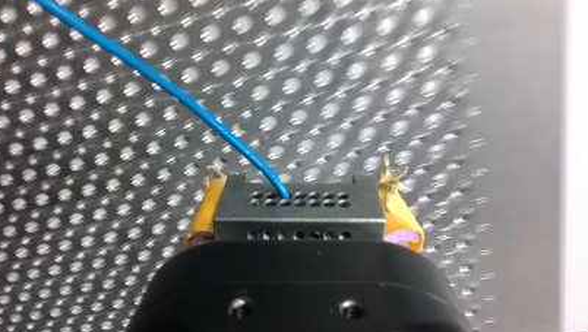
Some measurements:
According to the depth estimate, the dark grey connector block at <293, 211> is 11.4 cm from the camera.
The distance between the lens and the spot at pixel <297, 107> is 27.4 cm.
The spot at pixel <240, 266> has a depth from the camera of 8.2 cm.
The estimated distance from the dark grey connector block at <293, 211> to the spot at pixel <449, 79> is 18.0 cm.
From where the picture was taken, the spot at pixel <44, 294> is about 36.4 cm away.
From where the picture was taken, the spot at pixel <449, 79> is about 25.6 cm away.
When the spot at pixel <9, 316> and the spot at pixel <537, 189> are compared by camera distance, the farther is the spot at pixel <9, 316>.
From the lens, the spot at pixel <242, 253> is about 8.6 cm away.
